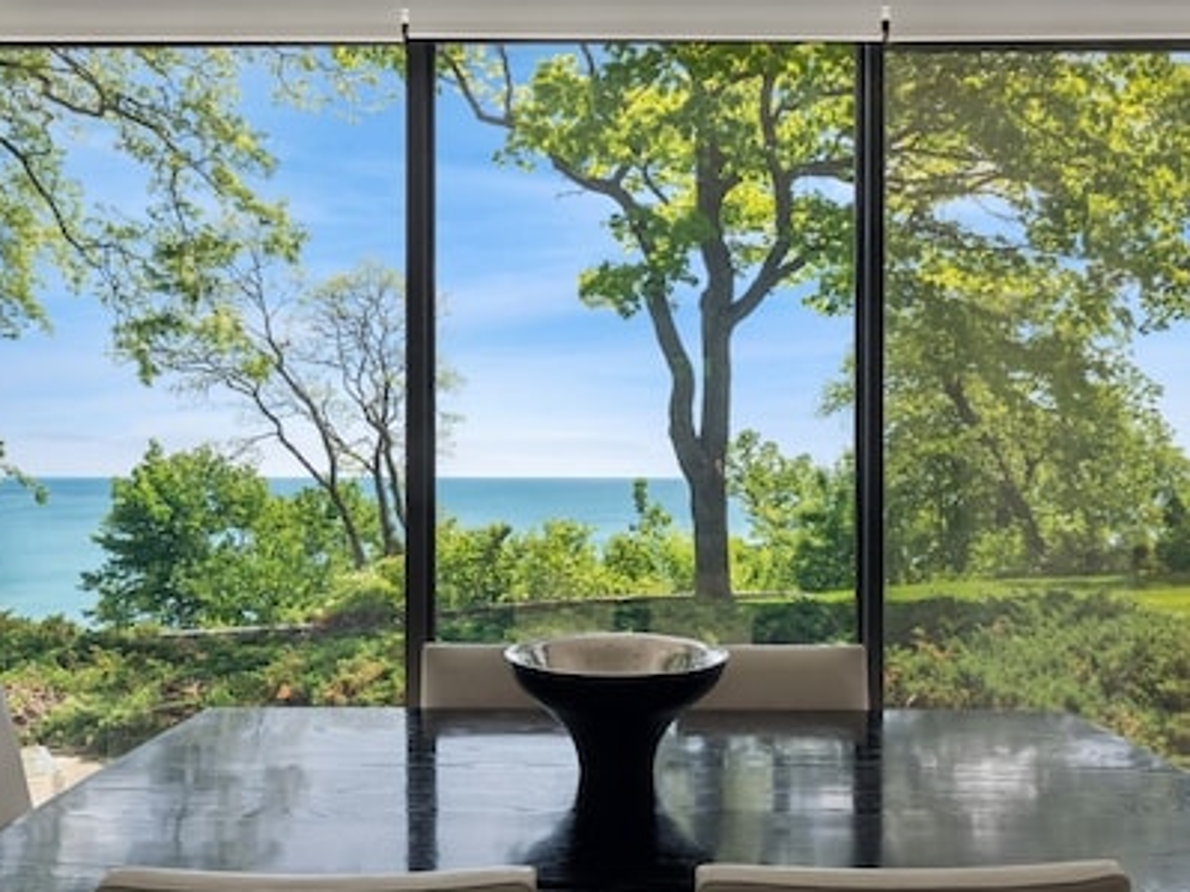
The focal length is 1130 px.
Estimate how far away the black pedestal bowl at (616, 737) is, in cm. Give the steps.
Endpoints: (505, 659), (728, 659)
Real size: about 30.1 cm
Apparent size = 728 - 505 = 223 px
Distance = focal length * real size / apparent size = 1130 * 30.1 / 223 = 152.5 cm
